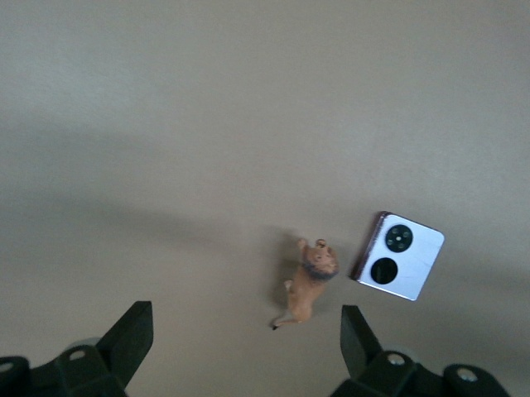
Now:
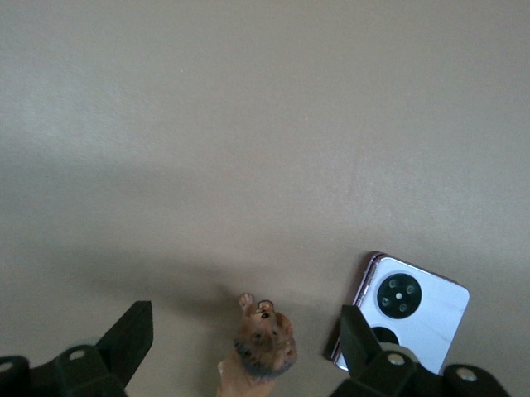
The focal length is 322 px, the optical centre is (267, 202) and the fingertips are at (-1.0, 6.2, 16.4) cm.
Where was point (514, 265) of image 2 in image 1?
[476, 218]
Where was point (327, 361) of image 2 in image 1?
[352, 280]
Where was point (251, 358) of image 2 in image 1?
[315, 268]
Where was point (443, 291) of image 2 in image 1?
[427, 235]
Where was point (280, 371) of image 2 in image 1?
[331, 276]
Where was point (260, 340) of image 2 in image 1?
[320, 259]
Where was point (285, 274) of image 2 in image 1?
[323, 227]
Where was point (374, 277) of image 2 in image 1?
[383, 227]
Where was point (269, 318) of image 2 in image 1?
[324, 247]
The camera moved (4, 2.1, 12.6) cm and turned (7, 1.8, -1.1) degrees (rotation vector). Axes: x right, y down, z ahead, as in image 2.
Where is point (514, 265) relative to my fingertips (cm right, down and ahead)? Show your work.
In image 1: (476, 218)
Lens distortion: small
With the camera's turn undone = (476, 218) rotated by (-7, -1.8, 1.1) degrees = (464, 261)
Disparity in x = 464 − 514 = -50 px
Pixels from centre = 464 − 267 = 197 px
Depth = (focal length × move right − pixels from centre × move ahead) ÷ disparity = (322 × 4 − 197 × 12.6) ÷ (-50) = (1288 − 2482.2) ÷ (-50) = -1194.2 ÷ (-50) = 23.9 cm
Right of the camera ≈ 18.6 cm
Down from the camera ≈ 4.7 cm
Offset = (right, down, depth) − fingertips = (18.6, 4.7, 23.9) − (-1.0, 6.2, 16.4) = (19.6, -1.5, 7.5) cm
Would closing now pinch that exact spot? no
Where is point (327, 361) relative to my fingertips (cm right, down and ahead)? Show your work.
In image 1: (352, 280)
Lens distortion: small
With the camera's turn undone = (352, 280) rotated by (-7, -1.8, 1.1) degrees = (342, 324)
Disparity in y = 324 − 361 = -37 px
Pixels from centre = 324 − 202 = 122 px
Depth = (focal length × move down − pixels from centre × move ahead) ÷ disparity = (322 × 2.1 − 122 × 12.6) ÷ (-37) = (676.2 − 1537.2) ÷ (-37) = -861 ÷ (-37) = 23.3 cm
Right of the camera ≈ 4.4 cm
Down from the camera ≈ 11.7 cm
Offset = (right, down, depth) − fingertips = (4.4, 11.7, 23.3) − (-1.0, 6.2, 16.4) = (5.4, 5.5, 6.9) cm
Would closing now pinch that exact spot? no
